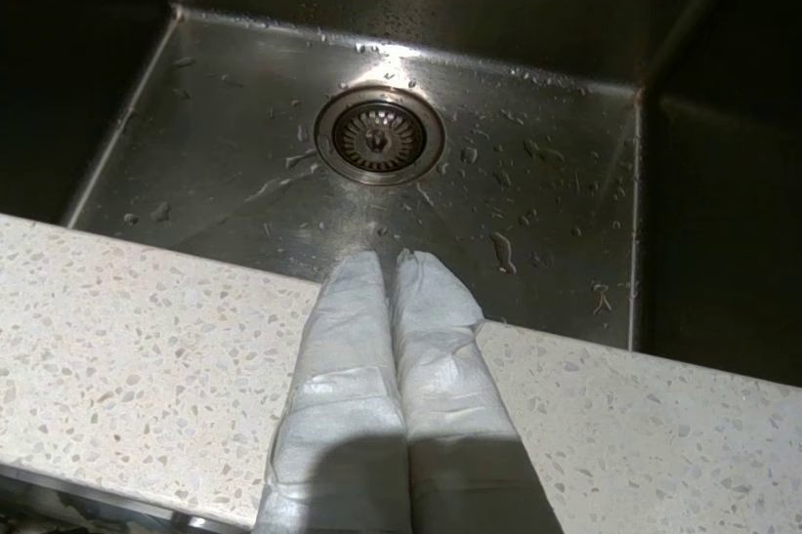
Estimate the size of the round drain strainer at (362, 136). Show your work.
True span ≈ 11.5 cm
Edge pixels: (316, 136), (442, 136)
Span in pixels = 442 − 316 = 126 px
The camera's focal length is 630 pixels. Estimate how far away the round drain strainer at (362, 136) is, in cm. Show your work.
Distance = focal length × true span ÷ span in pixels = 630 × 11.5 ÷ 126 = 57.5 cm
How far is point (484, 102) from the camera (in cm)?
59.1
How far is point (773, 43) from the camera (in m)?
0.393
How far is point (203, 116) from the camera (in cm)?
58.3
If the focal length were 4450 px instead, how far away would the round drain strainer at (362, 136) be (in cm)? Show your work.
Distance = focal length × true span ÷ span in pixels = 4450 × 11.5 ÷ 126 = 406.2 cm
